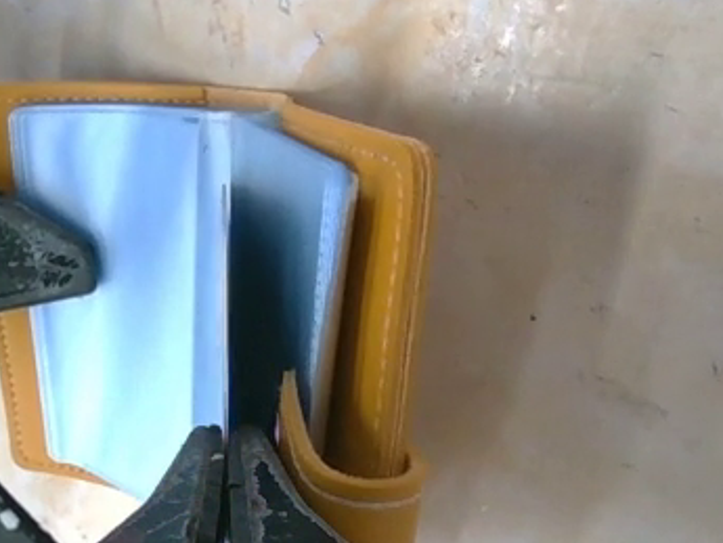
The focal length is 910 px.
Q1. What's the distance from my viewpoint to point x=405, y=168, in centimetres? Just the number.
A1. 13.5

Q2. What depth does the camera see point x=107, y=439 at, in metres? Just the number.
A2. 0.213

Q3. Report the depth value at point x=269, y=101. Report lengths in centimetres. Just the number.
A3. 18.3

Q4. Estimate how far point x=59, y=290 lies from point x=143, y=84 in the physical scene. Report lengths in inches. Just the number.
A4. 2.0

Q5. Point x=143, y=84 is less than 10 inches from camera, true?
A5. yes

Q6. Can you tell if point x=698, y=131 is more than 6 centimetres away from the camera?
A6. yes

